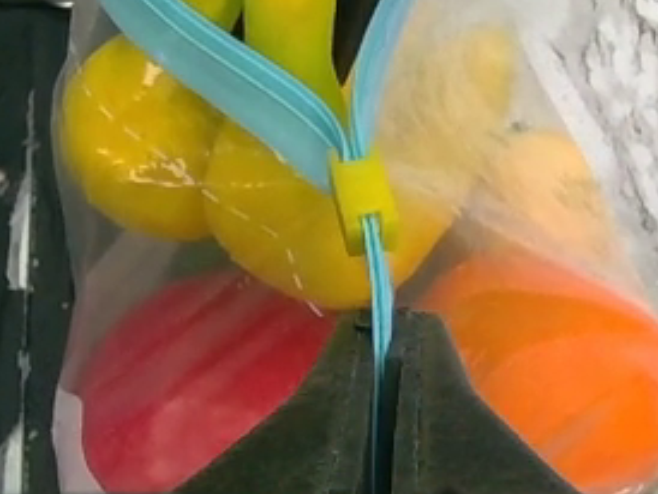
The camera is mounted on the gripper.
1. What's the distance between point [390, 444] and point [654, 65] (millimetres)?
Approximately 374 mm.
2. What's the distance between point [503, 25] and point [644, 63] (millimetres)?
Approximately 71 mm.
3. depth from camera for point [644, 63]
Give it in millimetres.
Approximately 423 mm.
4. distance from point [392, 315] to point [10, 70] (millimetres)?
Approximately 347 mm.
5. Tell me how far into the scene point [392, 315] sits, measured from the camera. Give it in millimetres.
Approximately 138 mm.
